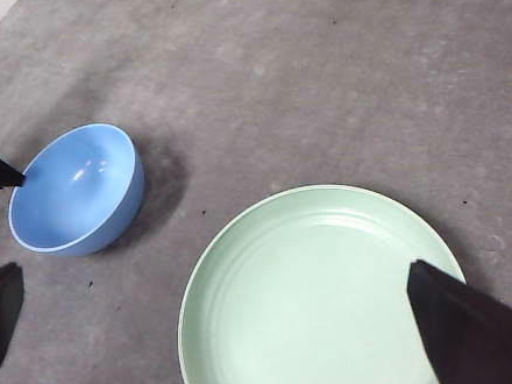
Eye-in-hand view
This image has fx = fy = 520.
Quick one: in the hand's frame, is the plate located at x=300, y=340 up or down from the tool line, and how far (millimeters)? Just the number. Use signs: + is down. Answer: +183
Give the horizontal offset in the image from the fingertips to the plate located at x=300, y=340. I need it in millimeters. Just the number. Positive means right. Answer: +59
what sideways move puts the gripper in line with the bowl located at x=78, y=200 (millimeters)? Just the number. Count right as positive. Answer: -136
